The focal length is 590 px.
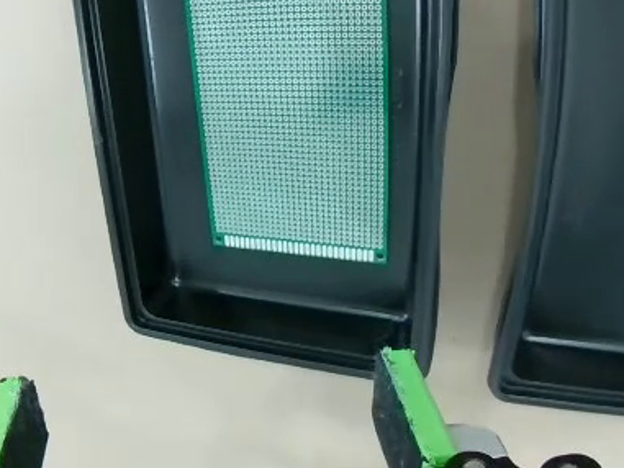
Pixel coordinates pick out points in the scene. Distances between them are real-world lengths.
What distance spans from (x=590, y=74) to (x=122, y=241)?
7.83 inches

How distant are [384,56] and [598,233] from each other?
4.25 inches

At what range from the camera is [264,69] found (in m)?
0.23

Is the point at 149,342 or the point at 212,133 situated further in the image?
the point at 149,342

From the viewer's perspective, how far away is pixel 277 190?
0.25m

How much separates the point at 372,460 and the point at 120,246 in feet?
0.58

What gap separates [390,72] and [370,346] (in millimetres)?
112

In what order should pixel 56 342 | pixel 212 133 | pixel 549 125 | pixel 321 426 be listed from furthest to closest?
pixel 56 342 → pixel 321 426 → pixel 212 133 → pixel 549 125

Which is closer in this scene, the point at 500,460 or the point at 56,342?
the point at 500,460

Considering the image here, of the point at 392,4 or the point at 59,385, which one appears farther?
the point at 59,385

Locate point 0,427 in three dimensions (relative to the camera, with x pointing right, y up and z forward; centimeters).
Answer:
(-6.4, -4.2, 10.8)

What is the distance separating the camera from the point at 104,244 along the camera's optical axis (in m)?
0.29

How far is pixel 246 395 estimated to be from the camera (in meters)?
0.31

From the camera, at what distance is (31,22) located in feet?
0.79

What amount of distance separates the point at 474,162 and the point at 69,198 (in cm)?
19.5

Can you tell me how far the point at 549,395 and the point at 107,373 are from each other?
0.25m

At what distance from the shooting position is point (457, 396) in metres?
0.27

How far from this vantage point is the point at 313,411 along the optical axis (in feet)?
0.98

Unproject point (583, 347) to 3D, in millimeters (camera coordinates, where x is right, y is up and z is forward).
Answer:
(120, -49, 238)

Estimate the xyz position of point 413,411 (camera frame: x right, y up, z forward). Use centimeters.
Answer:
(2.1, -3.5, 11.4)

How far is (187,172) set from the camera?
0.834 ft

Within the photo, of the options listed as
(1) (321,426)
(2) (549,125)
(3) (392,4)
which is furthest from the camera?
(1) (321,426)

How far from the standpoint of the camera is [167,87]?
0.24m
